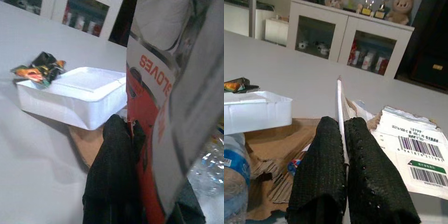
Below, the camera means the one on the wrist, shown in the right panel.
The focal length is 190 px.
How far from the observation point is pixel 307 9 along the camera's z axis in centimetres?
103.9

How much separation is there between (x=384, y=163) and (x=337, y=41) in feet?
3.602

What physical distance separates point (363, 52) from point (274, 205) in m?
1.048

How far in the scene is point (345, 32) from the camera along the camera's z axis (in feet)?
3.447

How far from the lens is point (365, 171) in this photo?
0.200ft

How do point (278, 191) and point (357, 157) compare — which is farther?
point (278, 191)

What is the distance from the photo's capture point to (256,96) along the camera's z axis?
24.1 cm

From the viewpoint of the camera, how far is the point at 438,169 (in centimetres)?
13.1

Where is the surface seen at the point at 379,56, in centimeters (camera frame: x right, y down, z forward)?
(24.6, -31.7, 108.3)

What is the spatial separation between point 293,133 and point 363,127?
0.175 metres

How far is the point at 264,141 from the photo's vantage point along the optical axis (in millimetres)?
218

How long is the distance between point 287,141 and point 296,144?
12 mm

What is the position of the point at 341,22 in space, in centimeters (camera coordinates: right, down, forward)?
(2.8, -48.8, 103.5)

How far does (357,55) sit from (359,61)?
1.42 inches

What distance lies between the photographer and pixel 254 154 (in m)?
0.196

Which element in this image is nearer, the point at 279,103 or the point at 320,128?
the point at 320,128

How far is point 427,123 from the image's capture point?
0.169m

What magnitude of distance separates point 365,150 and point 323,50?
44.80 inches

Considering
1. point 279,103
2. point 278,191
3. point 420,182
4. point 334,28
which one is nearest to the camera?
point 420,182

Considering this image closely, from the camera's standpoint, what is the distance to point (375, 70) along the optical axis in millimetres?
1121

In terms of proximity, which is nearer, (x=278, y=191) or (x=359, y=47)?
(x=278, y=191)

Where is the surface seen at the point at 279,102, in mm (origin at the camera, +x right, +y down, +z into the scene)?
(-70, -12, 230)

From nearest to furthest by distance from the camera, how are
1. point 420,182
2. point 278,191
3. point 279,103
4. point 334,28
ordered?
1. point 420,182
2. point 278,191
3. point 279,103
4. point 334,28
